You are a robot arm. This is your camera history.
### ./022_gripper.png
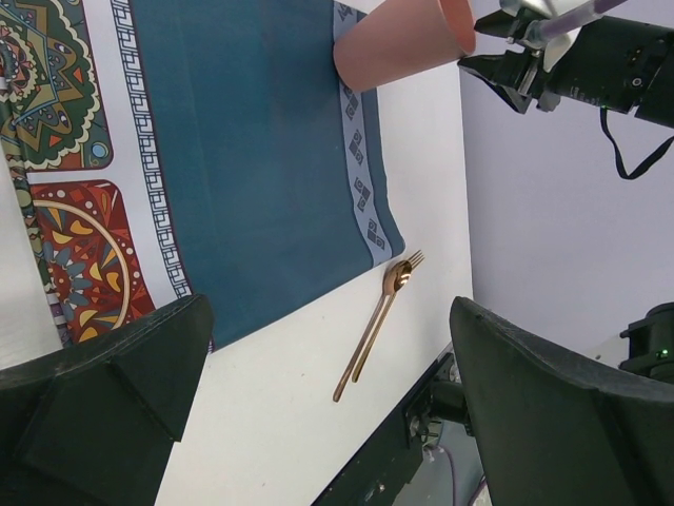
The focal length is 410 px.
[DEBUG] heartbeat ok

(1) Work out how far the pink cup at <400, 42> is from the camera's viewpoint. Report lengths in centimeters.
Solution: Around 37.8 cm
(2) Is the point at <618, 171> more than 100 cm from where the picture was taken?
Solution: No
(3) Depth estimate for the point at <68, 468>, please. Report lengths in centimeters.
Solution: Around 7.6 cm
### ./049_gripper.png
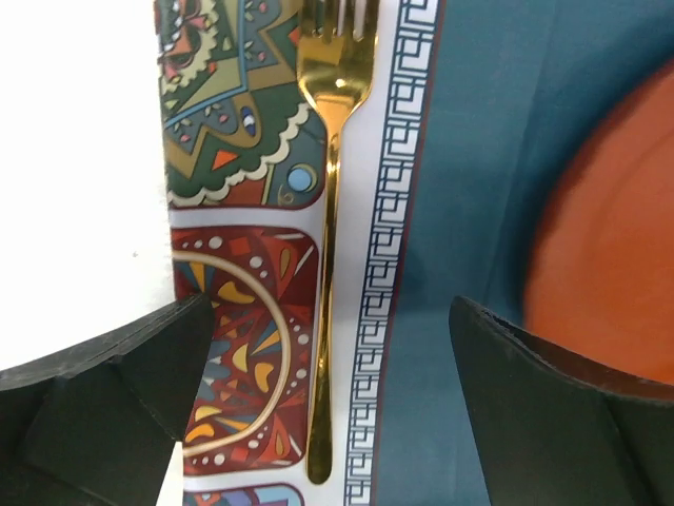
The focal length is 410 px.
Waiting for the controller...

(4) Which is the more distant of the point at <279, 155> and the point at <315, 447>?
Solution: The point at <315, 447>
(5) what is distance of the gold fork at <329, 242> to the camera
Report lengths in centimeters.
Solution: Around 15.0 cm
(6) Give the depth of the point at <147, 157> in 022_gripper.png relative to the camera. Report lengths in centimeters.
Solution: Around 27.5 cm
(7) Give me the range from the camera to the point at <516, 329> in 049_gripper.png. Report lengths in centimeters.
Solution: Around 10.7 cm
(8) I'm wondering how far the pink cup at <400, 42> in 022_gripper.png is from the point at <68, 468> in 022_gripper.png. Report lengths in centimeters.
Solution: Around 39.9 cm
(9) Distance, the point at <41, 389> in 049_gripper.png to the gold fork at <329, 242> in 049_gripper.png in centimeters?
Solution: Around 9.8 cm
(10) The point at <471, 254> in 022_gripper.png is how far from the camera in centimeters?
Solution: Around 88.4 cm
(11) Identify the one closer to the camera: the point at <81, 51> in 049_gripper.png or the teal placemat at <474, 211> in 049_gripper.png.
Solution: The point at <81, 51> in 049_gripper.png
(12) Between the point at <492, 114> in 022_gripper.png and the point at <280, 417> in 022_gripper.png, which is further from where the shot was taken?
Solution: The point at <492, 114> in 022_gripper.png
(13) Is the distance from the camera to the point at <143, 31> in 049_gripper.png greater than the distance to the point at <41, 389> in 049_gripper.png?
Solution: Yes
